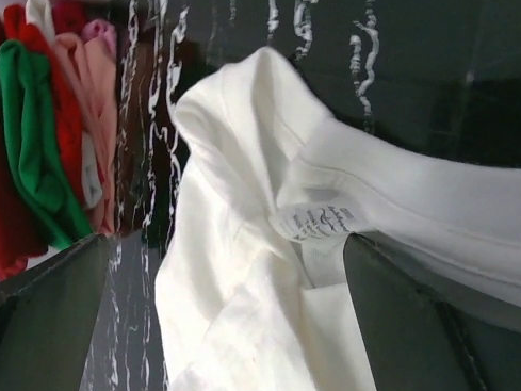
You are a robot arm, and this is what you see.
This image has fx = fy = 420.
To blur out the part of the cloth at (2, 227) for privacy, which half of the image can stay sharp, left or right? right
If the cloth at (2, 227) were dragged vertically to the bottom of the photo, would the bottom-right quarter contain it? no
